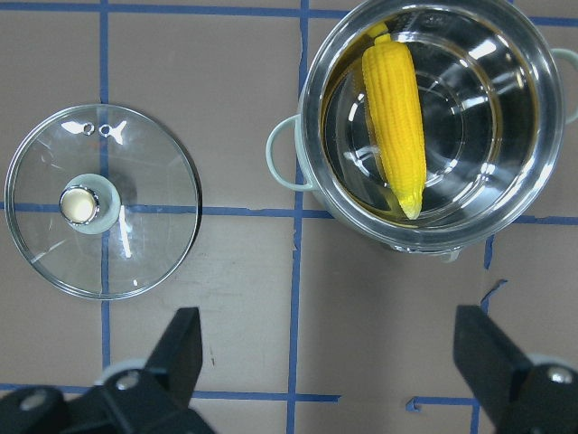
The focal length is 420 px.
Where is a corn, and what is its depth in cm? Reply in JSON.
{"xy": [397, 136], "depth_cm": 41.9}
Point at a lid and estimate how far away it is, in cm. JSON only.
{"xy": [102, 212], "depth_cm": 47.3}
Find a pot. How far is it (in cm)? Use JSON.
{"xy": [307, 145], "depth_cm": 38.2}
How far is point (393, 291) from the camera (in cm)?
53.1
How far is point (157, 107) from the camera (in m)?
0.512
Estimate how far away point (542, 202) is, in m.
0.520
